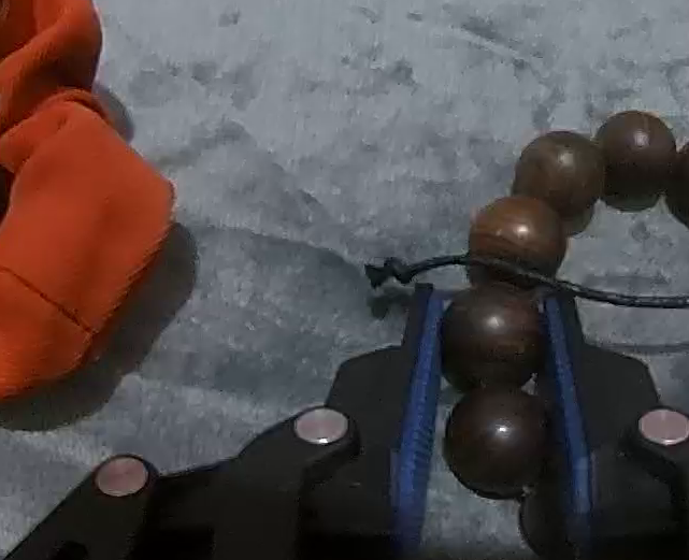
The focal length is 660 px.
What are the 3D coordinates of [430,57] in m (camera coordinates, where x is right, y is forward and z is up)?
(0.022, 0.164, 0.057)

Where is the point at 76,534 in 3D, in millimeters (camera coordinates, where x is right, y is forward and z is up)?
(-32, 70, -31)

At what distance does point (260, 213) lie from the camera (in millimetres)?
142

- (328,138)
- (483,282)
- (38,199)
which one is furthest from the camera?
(328,138)

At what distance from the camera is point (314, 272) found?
13.5 centimetres

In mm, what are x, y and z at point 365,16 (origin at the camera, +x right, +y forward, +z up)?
(5, 172, 72)

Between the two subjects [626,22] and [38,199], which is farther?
[626,22]

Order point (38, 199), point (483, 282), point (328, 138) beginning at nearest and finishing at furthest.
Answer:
point (38, 199) → point (483, 282) → point (328, 138)

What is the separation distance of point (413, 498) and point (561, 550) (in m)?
0.04

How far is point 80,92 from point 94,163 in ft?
0.08

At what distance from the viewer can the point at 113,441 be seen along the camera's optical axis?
11.9 cm

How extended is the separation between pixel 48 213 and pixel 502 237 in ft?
0.27

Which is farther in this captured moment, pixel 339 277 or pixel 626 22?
pixel 626 22

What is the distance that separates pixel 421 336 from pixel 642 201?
2.62 inches

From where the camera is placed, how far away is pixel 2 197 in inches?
5.12

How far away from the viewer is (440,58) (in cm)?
16.3

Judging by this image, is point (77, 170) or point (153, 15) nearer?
point (77, 170)

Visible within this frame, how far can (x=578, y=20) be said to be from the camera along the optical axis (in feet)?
0.56

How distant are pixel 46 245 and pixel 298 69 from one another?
85 millimetres

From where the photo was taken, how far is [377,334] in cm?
12.8

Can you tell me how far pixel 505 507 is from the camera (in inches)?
4.39

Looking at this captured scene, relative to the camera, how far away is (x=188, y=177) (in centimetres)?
14.7

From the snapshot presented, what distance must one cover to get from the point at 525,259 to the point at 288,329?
4.7 centimetres
